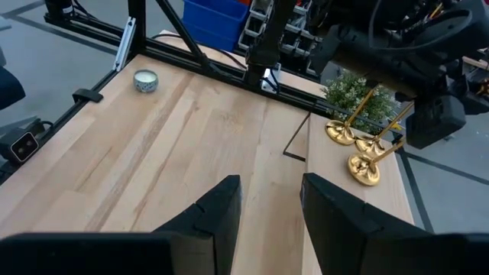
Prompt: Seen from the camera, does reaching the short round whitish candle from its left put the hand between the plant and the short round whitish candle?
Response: no

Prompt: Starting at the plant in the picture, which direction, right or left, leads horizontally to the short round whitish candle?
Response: left

